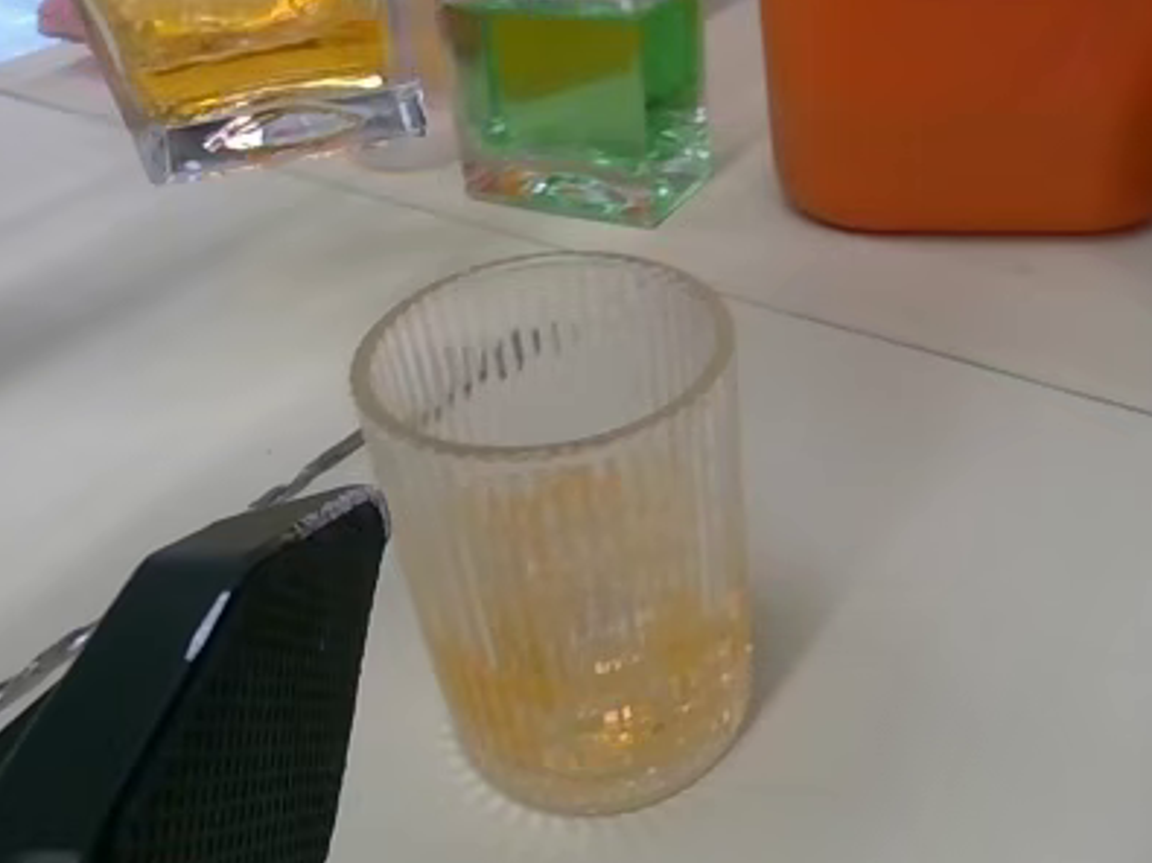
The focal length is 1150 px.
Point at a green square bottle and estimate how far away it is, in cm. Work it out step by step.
Location: (584, 65)
Edge pixels: (450, 51), (703, 33)
Span in pixels = √((703 − 450)² + (51 − 33)²) = 254 px
True span ≈ 9.6 cm
Distance from the camera = focal length × true span ÷ span in pixels = 1150 × 9.6 ÷ 254 = 43.5 cm
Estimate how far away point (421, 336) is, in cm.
21.5
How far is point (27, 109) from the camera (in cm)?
59.4
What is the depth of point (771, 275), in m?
0.403
